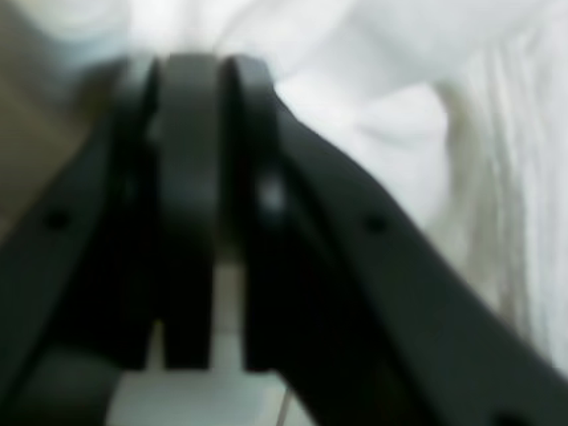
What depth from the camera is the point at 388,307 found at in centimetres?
7.2

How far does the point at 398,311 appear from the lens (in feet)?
0.236

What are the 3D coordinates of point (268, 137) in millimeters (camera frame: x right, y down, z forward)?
(-2, -10, 95)

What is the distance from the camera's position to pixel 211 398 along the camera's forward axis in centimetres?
17.1

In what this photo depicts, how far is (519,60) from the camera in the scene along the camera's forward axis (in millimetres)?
135

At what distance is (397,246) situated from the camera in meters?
0.081

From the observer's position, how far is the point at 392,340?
6.9 centimetres

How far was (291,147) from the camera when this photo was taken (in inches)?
3.77

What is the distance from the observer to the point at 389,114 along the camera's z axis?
0.436ft

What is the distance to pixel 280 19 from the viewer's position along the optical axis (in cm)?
11.8
